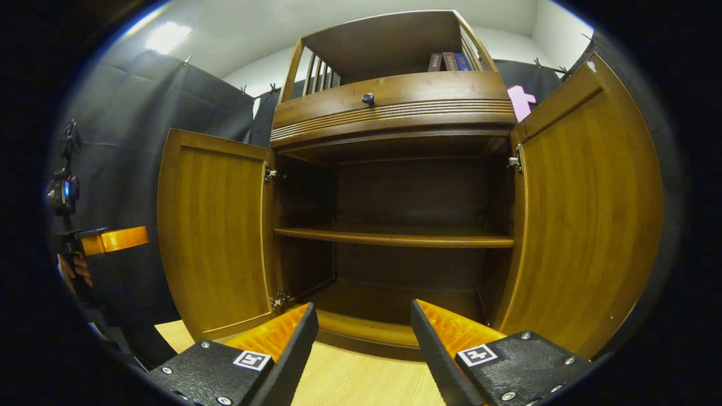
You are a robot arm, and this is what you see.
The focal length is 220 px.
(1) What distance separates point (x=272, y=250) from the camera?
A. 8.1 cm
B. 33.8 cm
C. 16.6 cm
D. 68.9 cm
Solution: B
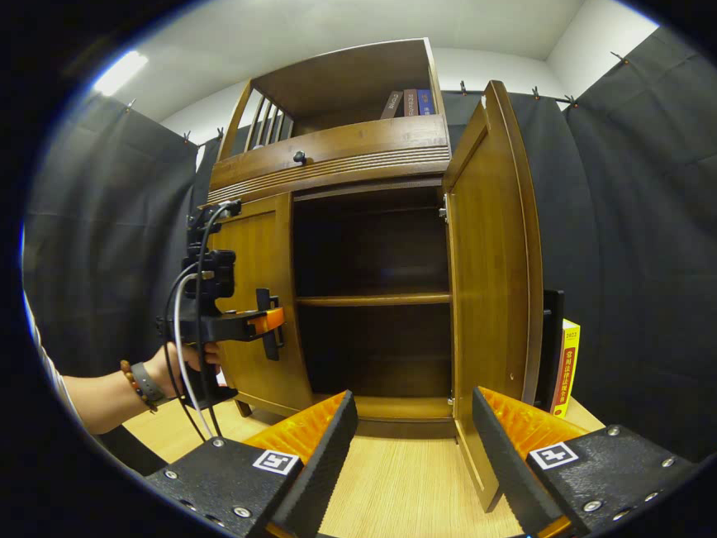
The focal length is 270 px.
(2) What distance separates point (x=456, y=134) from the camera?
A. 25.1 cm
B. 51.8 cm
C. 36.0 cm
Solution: B
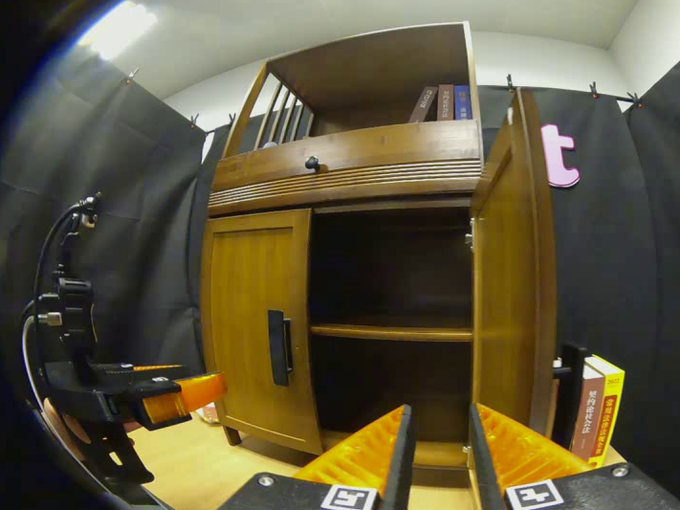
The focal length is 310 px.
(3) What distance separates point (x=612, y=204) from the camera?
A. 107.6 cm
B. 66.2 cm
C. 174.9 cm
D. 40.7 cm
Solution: D
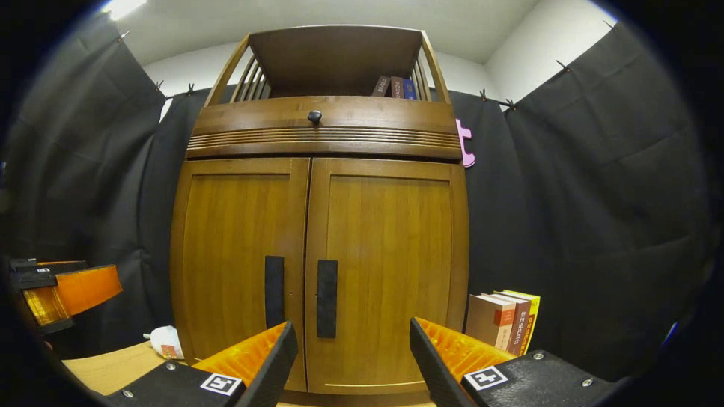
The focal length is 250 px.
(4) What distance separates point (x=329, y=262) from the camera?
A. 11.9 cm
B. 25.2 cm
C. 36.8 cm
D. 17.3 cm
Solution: C
